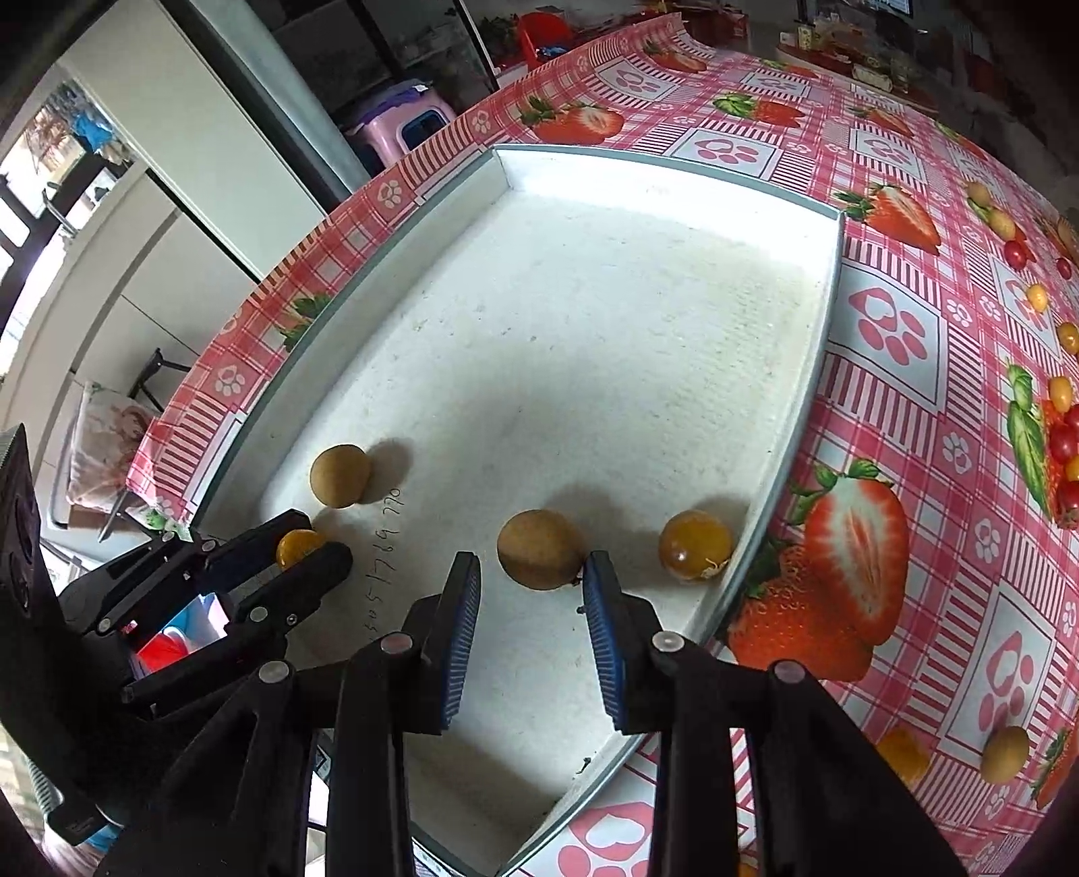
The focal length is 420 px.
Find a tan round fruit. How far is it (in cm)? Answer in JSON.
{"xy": [541, 546], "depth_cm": 11.5}
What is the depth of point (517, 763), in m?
0.114
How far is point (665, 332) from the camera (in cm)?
15.9
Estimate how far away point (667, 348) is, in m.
0.156
